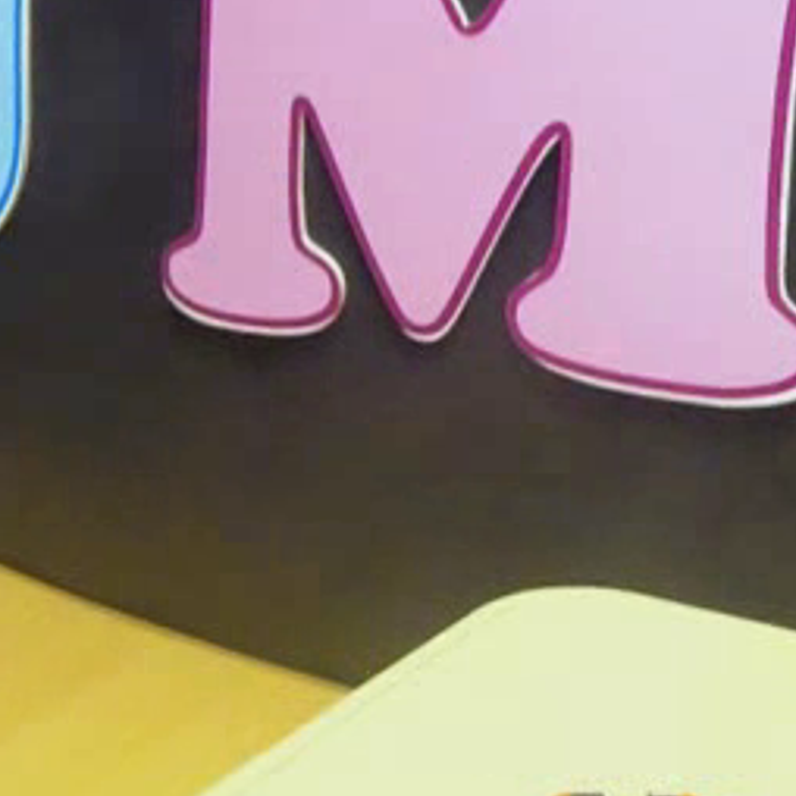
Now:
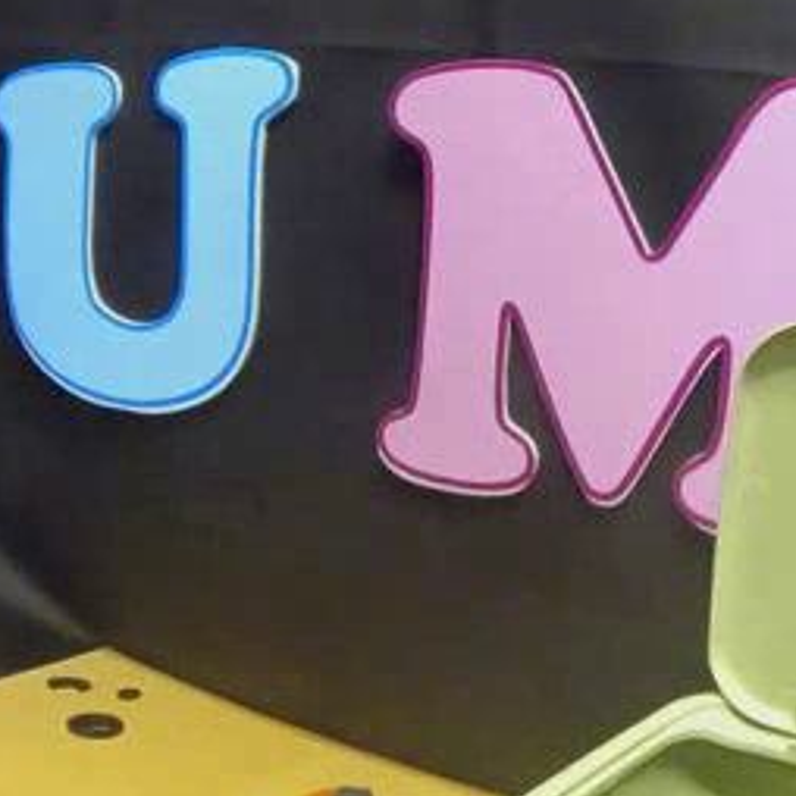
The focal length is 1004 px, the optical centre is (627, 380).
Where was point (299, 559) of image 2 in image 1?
[99, 428]
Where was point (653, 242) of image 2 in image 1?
[471, 11]
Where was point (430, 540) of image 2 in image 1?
[240, 393]
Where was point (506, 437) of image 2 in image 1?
[306, 260]
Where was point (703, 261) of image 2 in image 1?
[533, 30]
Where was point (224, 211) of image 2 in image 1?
out of view
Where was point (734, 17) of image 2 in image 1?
out of view
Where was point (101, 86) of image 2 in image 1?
out of view
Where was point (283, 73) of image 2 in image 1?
out of view
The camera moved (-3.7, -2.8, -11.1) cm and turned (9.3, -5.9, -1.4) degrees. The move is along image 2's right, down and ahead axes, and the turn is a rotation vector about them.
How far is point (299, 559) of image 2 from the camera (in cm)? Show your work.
Match in image 1: (99, 428)
Lens distortion: too large to triangulate
Depth: about 72.5 cm
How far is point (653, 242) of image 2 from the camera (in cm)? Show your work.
Match in image 1: (471, 11)
Lens distortion: too large to triangulate
Depth: about 57.4 cm
